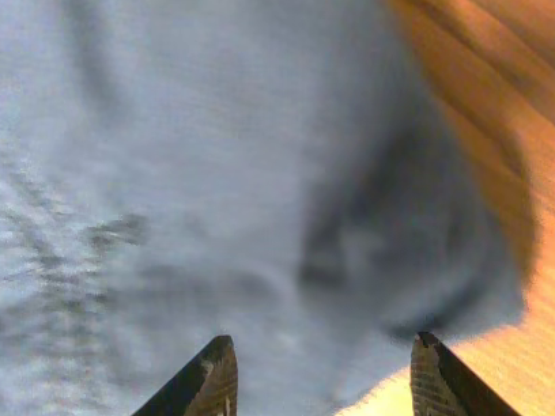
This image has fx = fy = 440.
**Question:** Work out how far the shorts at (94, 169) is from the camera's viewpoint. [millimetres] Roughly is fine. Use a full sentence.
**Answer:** The shorts at (94, 169) appears at a camera distance of 182 millimetres.

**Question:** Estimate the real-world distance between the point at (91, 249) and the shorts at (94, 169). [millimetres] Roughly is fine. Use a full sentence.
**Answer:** The shorts at (94, 169) lies at a distance from the point at (91, 249) of about 35 millimetres.

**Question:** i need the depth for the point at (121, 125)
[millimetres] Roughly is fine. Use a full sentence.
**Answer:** From the viewpoint of this photo, the point at (121, 125) is 174 millimetres away.

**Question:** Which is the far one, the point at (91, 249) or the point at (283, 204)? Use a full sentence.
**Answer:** Between the point at (91, 249) and the point at (283, 204), the more distant from the lens is the point at (91, 249).

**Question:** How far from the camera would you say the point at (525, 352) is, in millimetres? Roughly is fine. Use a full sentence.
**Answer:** The range from the camera to the point at (525, 352) is 162 millimetres.

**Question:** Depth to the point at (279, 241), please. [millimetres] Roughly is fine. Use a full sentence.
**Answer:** The distance between the lens and the point at (279, 241) is 171 millimetres.

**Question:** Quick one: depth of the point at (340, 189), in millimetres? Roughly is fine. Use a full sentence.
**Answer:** The point at (340, 189) has a depth from the camera of 158 millimetres.

